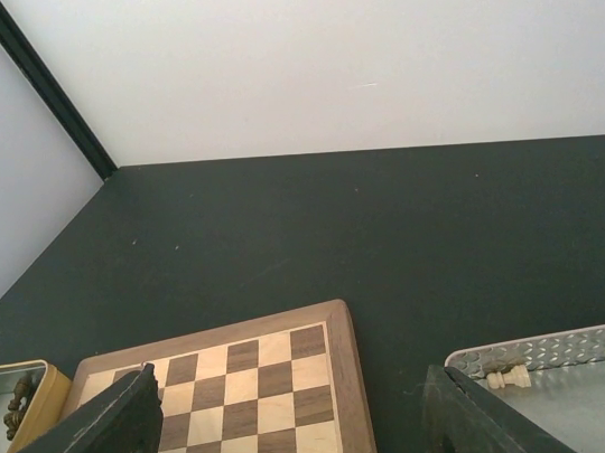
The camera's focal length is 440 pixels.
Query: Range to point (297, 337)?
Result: 38.8 centimetres
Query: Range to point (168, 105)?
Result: 71.5 centimetres
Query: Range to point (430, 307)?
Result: 39.9 centimetres
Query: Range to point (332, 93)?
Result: 60.1 centimetres
